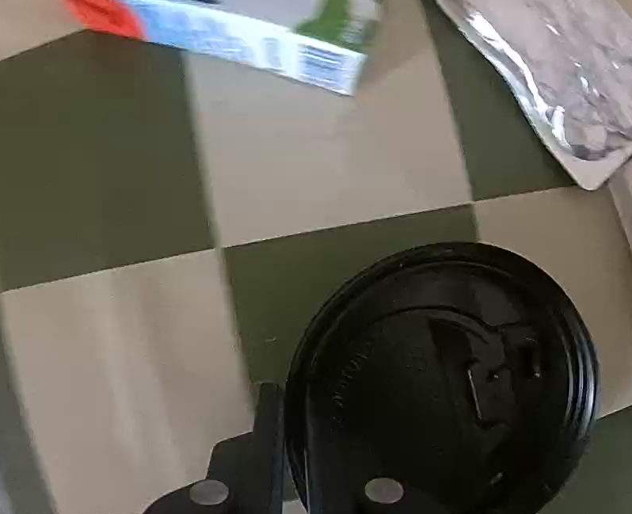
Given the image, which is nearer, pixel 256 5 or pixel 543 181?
pixel 256 5

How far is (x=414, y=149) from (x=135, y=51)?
9.2 centimetres

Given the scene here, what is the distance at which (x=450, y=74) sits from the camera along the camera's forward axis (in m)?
0.149

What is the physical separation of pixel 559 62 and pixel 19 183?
0.183 metres

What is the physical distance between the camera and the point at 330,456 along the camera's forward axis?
0.294ft

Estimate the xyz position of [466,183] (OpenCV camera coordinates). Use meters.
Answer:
(0.048, -0.024, 0.150)

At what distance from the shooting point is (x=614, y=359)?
15.6cm

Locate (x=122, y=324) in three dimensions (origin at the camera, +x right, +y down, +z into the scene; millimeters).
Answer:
(-56, 20, 132)

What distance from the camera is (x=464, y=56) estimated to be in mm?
151

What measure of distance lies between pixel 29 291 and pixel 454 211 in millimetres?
134

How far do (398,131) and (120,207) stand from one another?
87mm

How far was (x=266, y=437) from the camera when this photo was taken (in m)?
0.095

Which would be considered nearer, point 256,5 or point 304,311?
point 256,5

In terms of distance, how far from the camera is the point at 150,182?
13.4cm

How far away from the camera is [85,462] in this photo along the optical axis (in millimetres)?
129

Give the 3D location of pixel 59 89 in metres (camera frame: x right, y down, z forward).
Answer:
(-0.079, -0.053, 0.129)

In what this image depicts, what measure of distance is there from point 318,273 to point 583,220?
100mm

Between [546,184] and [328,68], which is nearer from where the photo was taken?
[328,68]

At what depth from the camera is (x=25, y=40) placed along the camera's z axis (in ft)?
0.415

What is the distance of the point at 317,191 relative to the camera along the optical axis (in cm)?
14.2

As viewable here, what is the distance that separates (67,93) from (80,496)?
0.419ft
